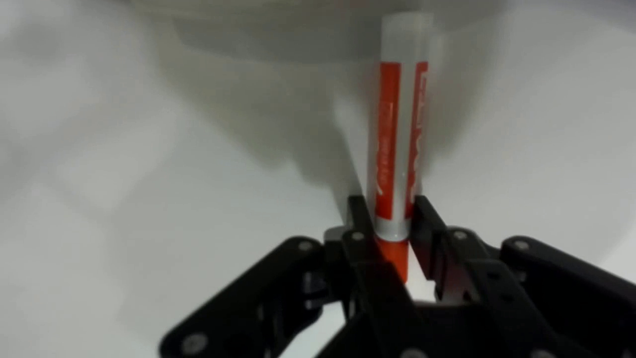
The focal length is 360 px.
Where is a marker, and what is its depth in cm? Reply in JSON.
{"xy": [407, 26], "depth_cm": 13.2}
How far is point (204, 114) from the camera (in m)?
0.150
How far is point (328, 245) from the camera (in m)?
0.131
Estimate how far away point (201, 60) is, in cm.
14.1
